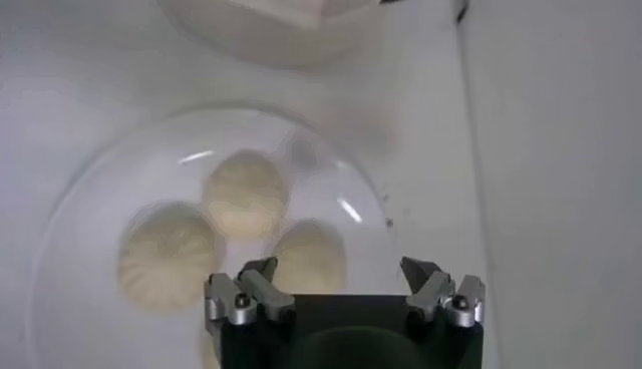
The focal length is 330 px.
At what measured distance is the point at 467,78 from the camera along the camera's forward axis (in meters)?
0.43

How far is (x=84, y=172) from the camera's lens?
10.75 inches

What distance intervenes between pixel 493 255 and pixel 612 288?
0.388 ft

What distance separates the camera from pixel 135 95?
0.31m

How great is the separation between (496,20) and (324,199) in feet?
1.17

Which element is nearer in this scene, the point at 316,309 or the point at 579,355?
the point at 316,309

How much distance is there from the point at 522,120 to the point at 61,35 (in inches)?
19.68

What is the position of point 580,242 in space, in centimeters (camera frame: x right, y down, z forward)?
(26.1, 5.7, 33.2)

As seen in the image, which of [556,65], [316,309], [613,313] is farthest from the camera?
[556,65]

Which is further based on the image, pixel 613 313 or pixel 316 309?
pixel 613 313

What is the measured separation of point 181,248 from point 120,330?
0.264 ft

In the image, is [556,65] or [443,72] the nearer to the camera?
[556,65]

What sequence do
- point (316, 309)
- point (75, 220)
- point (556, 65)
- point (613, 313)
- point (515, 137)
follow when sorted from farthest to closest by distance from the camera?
point (515, 137)
point (556, 65)
point (613, 313)
point (75, 220)
point (316, 309)

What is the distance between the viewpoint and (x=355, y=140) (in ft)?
1.21

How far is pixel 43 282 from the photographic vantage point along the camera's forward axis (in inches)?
10.40

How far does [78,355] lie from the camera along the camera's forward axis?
264 mm

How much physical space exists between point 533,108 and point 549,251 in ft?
0.55

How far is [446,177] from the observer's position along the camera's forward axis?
401 millimetres

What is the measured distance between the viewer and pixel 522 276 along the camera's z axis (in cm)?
39.8

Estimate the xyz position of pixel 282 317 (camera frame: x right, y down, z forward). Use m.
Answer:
(-0.019, 0.058, 0.144)

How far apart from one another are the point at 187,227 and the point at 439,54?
0.37m

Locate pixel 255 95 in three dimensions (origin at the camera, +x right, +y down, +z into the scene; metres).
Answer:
(-0.072, -0.093, 0.338)

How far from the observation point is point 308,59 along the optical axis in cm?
36.8
